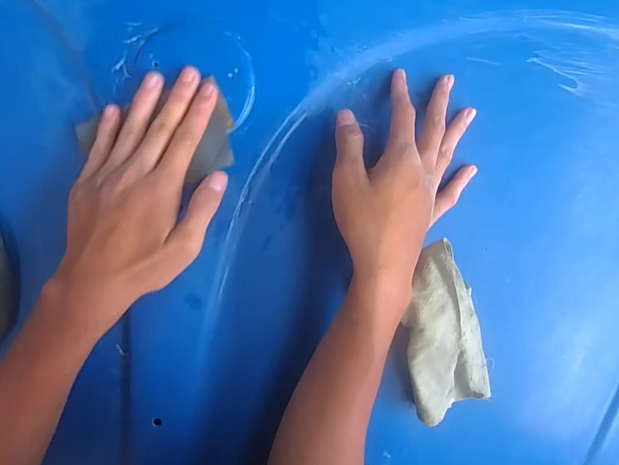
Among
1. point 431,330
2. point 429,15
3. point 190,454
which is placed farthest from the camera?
point 190,454

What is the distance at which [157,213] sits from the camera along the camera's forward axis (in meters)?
0.319

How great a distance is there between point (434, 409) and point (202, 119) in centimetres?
30.0

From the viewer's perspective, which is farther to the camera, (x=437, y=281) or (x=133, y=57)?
(x=133, y=57)

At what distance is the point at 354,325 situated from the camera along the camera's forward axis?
0.286m

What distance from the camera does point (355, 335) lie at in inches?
11.27

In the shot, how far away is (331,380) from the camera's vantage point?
299mm

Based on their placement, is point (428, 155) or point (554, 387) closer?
point (428, 155)

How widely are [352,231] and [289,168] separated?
3.88 inches

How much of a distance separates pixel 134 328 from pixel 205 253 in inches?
3.42

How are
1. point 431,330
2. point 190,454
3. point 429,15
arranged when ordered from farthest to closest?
point 190,454
point 429,15
point 431,330

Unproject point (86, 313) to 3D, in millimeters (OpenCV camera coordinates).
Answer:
(-152, 57, 304)

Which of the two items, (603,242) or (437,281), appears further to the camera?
(603,242)

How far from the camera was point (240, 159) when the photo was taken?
0.349 m

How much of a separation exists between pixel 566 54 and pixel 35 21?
442 millimetres

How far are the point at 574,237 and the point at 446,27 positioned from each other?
221 mm

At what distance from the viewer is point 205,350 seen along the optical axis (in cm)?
36.5

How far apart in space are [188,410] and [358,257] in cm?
21.5

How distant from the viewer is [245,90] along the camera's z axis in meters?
0.344

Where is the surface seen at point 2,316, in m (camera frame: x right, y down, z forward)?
(-0.251, 0.070, 0.371)

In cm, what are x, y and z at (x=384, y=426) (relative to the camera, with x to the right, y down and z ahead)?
(6.9, 17.6, 37.1)

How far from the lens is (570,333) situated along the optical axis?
378mm

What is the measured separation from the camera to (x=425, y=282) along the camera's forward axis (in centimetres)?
31.6
